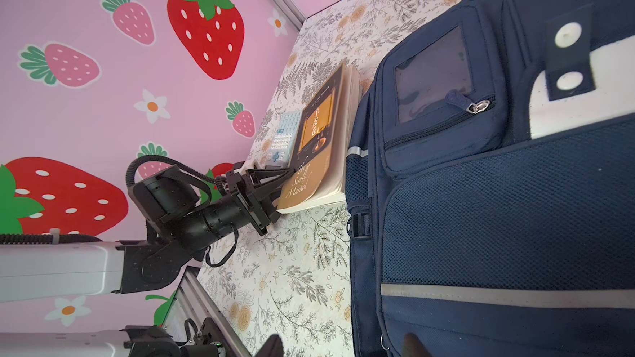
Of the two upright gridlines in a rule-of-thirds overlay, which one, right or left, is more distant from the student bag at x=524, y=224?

Left.

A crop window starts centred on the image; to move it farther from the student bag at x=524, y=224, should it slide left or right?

Left.

